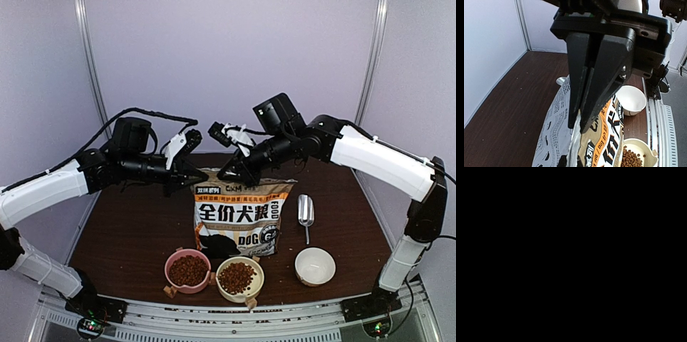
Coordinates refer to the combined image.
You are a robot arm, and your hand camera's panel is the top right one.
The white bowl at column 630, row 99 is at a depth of 0.45 m.
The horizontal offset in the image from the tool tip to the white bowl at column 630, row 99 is 0.23 m to the right.
